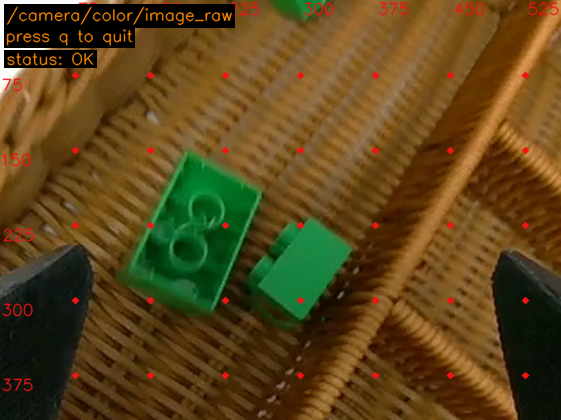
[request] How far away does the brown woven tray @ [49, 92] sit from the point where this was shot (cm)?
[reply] It's about 20.3 cm away.
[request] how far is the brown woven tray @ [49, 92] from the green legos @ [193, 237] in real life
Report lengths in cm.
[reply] I'd say 6.7 cm.
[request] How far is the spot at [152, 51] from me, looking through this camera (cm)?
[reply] About 24.6 cm.
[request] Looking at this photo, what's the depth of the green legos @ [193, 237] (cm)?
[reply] Depth: 24.0 cm.
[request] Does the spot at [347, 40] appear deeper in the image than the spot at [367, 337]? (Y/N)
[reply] Y.
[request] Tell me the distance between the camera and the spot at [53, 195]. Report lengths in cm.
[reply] The camera is 24.4 cm from the spot at [53, 195].
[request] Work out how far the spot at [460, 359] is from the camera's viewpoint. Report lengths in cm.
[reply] Around 23.3 cm.
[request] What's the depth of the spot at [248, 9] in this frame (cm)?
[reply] Approximately 28.3 cm.
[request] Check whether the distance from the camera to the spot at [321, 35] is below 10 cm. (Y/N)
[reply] N.
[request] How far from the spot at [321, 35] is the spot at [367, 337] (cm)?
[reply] Roughly 13.5 cm.
